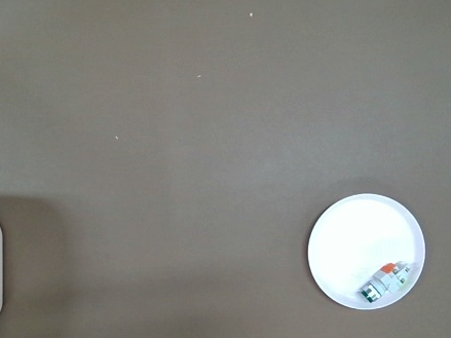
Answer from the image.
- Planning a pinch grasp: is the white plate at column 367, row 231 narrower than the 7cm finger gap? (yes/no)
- No.
